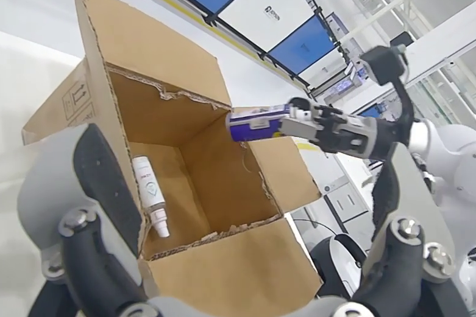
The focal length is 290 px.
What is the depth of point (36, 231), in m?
0.08
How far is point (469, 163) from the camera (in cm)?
33.0
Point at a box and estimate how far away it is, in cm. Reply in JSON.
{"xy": [191, 175], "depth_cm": 60.8}
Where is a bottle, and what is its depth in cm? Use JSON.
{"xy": [152, 194], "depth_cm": 46.0}
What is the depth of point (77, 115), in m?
0.30
